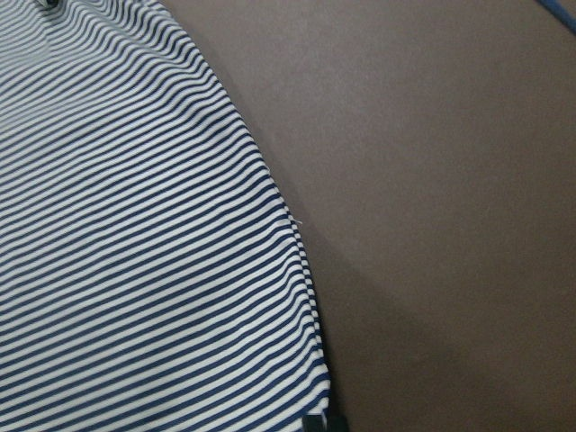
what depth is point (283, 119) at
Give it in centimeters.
The depth is 27.0 centimeters.
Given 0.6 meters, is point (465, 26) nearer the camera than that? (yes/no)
Yes.
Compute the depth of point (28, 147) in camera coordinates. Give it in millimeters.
Maybe 285 millimeters.
